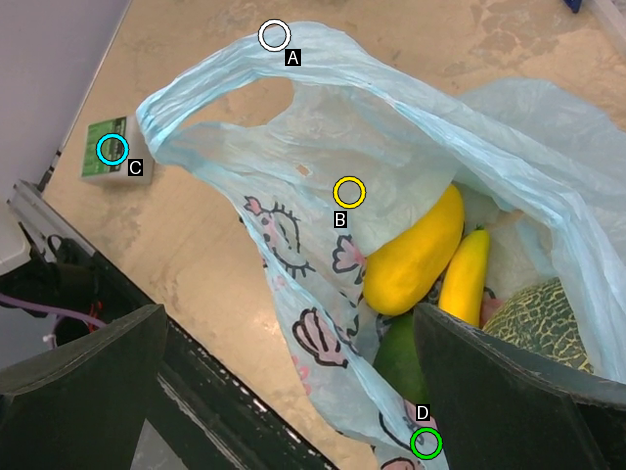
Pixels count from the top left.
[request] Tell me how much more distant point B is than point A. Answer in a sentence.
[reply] Point B is 0.070 m farther back.
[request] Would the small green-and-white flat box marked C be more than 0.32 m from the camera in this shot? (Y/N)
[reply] Y
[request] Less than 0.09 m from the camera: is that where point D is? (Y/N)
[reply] N
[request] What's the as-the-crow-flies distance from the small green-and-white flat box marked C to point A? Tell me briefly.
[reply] Straight line: 0.392 m.
